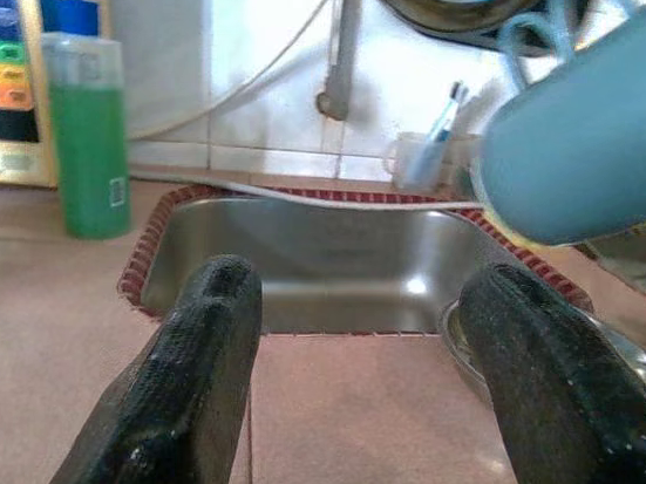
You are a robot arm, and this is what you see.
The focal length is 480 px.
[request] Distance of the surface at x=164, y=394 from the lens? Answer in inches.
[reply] about 2.4 in
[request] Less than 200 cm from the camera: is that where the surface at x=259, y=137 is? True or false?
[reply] true
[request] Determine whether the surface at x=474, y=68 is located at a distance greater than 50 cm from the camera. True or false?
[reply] true
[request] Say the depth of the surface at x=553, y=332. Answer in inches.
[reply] about 2.9 in
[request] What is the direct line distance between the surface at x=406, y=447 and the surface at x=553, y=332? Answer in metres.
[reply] about 0.202 m
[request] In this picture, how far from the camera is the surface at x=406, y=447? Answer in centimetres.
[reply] about 25.1 cm
